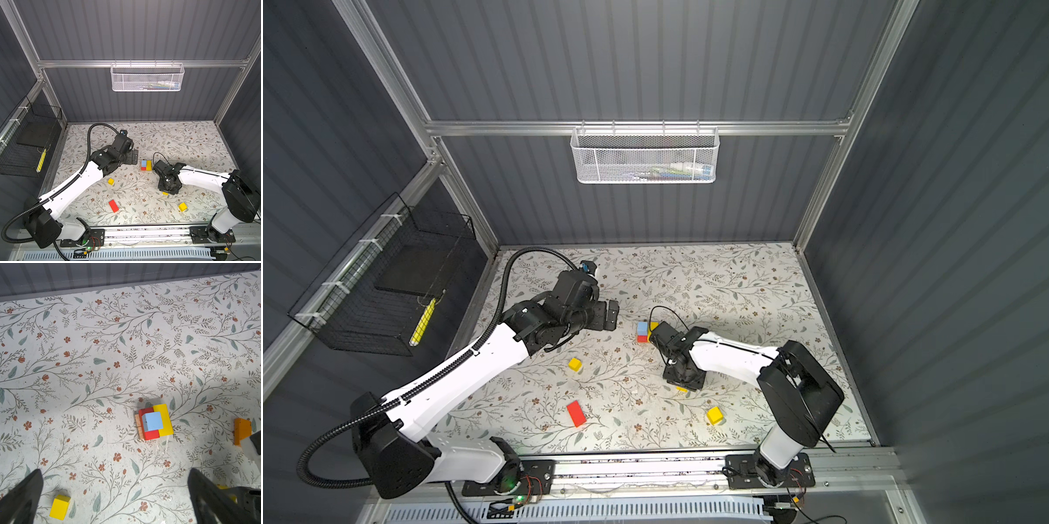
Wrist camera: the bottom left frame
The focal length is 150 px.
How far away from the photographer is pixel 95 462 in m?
0.292

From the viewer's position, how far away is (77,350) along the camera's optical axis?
0.359 meters

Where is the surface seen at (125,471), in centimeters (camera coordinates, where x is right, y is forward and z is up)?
(-1.2, 29.8, -14.7)

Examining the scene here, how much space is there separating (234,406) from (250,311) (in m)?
0.313

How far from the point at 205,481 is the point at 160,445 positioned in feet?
0.823

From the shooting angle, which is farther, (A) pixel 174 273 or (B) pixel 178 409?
(A) pixel 174 273

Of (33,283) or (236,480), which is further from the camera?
(33,283)

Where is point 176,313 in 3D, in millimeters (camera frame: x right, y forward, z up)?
(132, 450, 220)

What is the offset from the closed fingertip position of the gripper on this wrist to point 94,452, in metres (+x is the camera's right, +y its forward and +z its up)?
(-0.065, 0.204, -0.062)

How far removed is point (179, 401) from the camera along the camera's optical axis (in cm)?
36.6

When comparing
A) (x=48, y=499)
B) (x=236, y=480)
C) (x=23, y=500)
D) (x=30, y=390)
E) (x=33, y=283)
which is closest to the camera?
(x=23, y=500)

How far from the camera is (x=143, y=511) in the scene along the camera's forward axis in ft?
0.927

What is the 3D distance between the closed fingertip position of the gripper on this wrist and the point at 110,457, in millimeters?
221

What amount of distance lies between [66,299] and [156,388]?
343mm

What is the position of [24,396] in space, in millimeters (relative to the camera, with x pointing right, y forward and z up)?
(-236, 303, -6)

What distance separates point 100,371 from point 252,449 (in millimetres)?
310

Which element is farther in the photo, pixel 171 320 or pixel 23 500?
pixel 171 320

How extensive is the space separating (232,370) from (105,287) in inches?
16.50

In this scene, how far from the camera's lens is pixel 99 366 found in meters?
0.357

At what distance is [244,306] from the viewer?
0.503m

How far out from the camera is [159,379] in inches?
14.74

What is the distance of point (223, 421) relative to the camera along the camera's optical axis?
370 mm

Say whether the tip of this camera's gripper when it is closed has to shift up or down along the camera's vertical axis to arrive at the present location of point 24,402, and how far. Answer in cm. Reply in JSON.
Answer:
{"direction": "up", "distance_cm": 3.4}

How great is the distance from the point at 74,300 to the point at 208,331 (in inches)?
15.49

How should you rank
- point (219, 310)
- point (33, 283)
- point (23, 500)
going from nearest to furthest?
point (23, 500) < point (33, 283) < point (219, 310)

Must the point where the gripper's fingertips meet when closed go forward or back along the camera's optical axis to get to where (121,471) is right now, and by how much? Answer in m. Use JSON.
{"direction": "forward", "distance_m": 0.202}

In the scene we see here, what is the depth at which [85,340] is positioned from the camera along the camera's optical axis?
1.218ft
